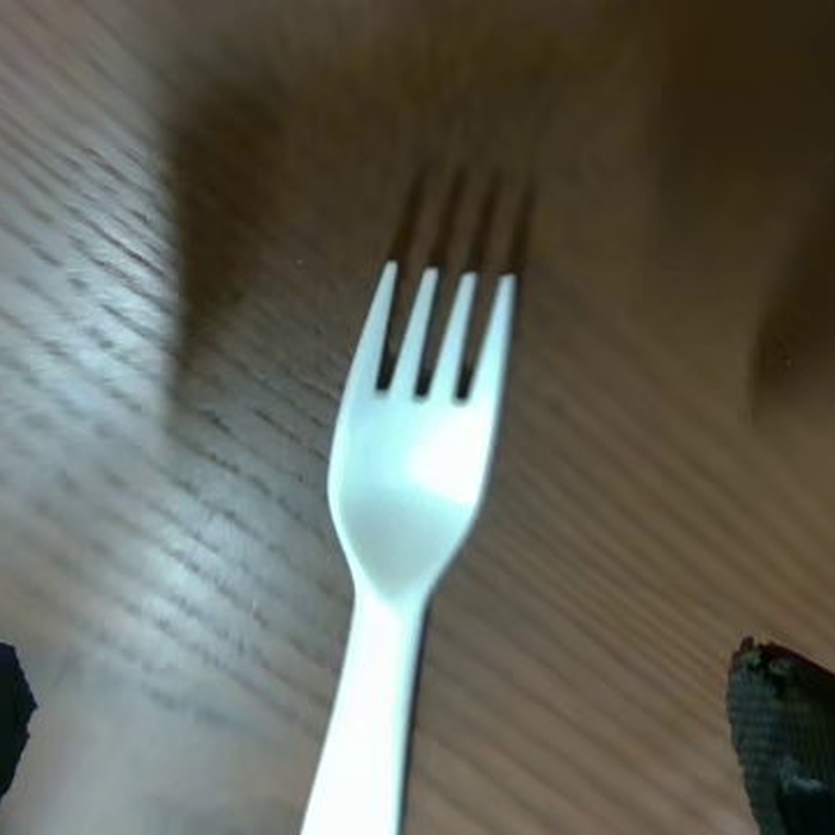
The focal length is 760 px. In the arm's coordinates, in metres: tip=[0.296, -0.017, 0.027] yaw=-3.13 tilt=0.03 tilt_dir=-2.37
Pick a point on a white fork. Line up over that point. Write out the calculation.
White fork: pixel (414, 441)
Spot straight below the gripper: (360, 535)
Offset right in the picture ≈ 0.008 m
Offset up in the picture ≈ 0.017 m
Picture right, in the arm's axes = (cos(yaw), sin(yaw)) = (cos(-3.13), sin(-3.13)) = (-1.000, -0.012)
Picture up, in the arm's axes = (-sin(yaw), cos(yaw)) = (0.012, -1.000)
Move = offset right * picture right + offset up * picture up = 0.008 * (-1.000, -0.012) + 0.017 * (0.012, -1.000) = (-0.008, -0.017) m
Target = tip + move = (0.296, -0.017) + (-0.008, -0.017) = (0.288, -0.034) m
Distance to move = sqrt((-0.008)^2 + (-0.017)^2) = 0.019 m
Lined up before the move (within 0.02 m)? 0.019 < 0.02, so yes
